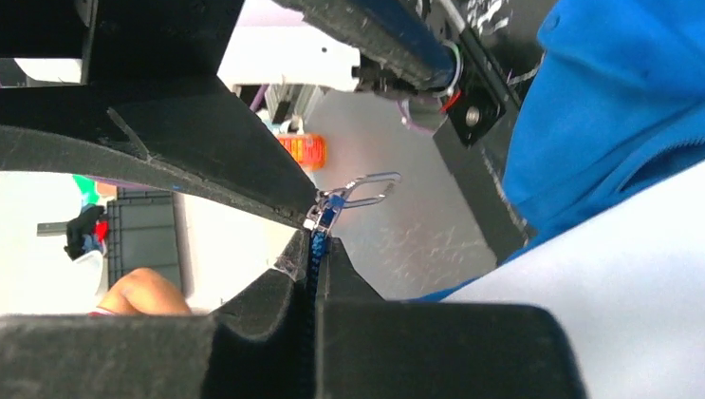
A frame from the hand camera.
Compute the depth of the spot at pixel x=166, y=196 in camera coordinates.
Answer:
230.3 centimeters
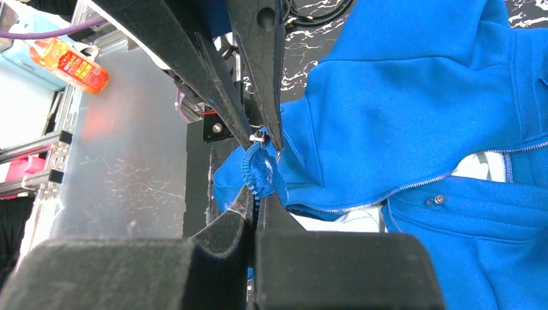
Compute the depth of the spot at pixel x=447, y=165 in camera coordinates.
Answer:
33.2 centimeters
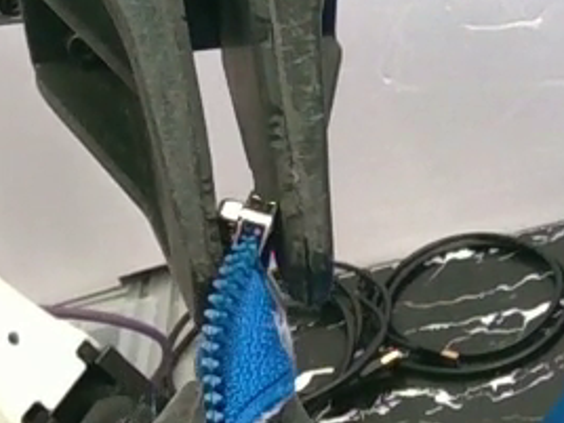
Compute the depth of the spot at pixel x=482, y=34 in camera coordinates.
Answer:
70.6 centimeters
